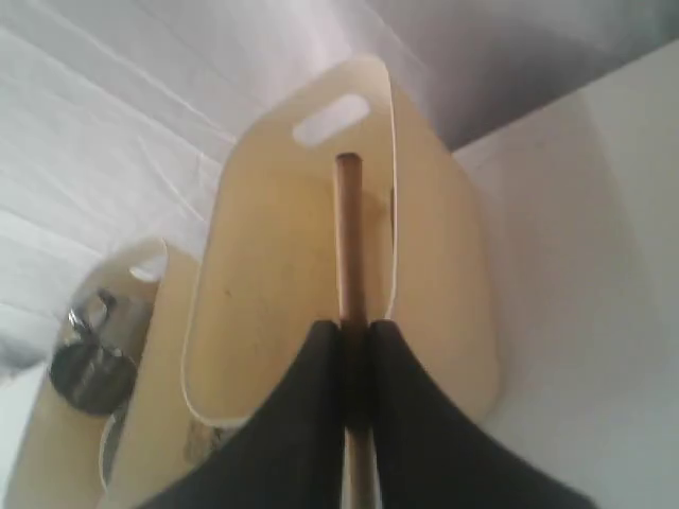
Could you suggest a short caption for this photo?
Gripper holding a brown stick near beige bins
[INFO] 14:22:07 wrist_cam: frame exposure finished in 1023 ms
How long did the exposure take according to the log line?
1023 ms
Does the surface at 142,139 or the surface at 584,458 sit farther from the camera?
surface at 142,139
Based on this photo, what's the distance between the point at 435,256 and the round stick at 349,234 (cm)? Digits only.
21.3
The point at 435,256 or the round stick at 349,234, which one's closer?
round stick
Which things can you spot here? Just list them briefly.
Brown stick, dark gripper, beige bins, metallic items, pale surface
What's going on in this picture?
A dark gripper holds a slim brown stick in front of beige bins with cut-out handles, one of which has shiny metallic items in it.
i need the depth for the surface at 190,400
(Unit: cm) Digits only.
32.3
